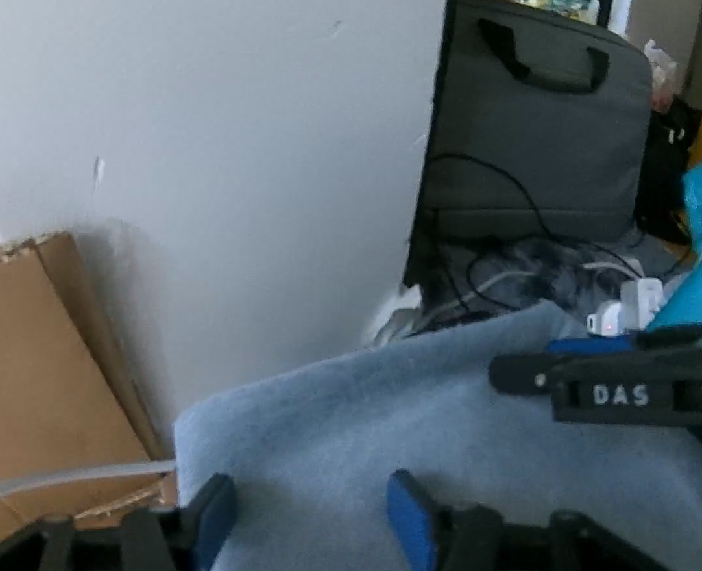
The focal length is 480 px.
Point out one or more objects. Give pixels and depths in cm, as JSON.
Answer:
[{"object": "white wall", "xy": [195, 112], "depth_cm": 19.7}]

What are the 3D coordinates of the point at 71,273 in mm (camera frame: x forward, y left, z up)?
(171, 113, 9)

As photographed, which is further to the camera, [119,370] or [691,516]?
[119,370]

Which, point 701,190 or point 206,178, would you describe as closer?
point 206,178

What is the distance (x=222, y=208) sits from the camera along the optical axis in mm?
233

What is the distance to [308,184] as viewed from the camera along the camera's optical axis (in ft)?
0.838

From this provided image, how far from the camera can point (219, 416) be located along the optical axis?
0.475 ft

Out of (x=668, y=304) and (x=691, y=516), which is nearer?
(x=691, y=516)

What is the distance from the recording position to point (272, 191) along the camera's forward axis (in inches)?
9.66

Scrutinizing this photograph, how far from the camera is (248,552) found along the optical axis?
0.388 feet

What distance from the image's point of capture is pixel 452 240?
1.810ft

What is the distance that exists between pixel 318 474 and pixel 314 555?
0.085ft

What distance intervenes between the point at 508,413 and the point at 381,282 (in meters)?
0.177

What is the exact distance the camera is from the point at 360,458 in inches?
5.59

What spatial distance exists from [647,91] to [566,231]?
234 mm

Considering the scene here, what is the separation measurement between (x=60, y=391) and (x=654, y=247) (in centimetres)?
74.6

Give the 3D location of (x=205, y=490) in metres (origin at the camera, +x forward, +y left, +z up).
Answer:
(0.113, 0.038, -0.053)

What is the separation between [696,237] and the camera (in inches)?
11.08
